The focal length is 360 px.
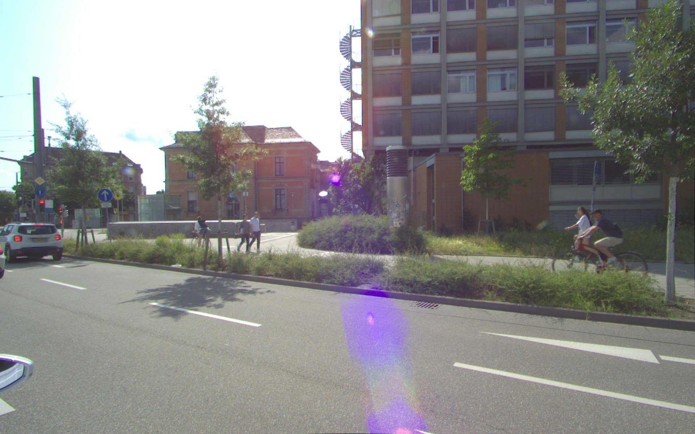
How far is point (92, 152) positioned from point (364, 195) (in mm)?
18069

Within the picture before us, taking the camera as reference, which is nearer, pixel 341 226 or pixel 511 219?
pixel 341 226

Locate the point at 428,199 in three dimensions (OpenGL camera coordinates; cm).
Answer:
(540, 159, -2387)

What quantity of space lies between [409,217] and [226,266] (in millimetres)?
7605

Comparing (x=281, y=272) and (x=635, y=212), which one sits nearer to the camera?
(x=281, y=272)

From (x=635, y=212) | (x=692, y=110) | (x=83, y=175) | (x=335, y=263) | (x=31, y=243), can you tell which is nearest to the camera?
(x=692, y=110)

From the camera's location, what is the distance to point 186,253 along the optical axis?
12.6 meters

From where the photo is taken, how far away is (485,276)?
757cm

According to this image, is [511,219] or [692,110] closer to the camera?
[692,110]

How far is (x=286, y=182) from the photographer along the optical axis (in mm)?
46725

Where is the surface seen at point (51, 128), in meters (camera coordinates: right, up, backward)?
(-14.35, 4.42, -17.18)

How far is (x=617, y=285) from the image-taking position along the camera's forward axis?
239 inches

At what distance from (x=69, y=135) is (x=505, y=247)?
69.4ft

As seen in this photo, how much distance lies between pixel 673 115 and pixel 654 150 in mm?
577

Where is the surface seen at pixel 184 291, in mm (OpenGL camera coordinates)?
(-3760, -1508, -8190)

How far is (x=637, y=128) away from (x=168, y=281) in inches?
421

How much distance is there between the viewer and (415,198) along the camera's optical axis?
2798cm

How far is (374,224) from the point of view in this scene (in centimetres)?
1593

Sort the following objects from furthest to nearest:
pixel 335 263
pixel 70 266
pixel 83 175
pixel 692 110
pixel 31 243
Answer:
1. pixel 83 175
2. pixel 31 243
3. pixel 70 266
4. pixel 335 263
5. pixel 692 110

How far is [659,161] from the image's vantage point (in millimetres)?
6000

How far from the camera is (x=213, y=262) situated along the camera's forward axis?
37.4ft

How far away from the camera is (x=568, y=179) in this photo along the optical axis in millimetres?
20300

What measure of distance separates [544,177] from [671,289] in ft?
46.9
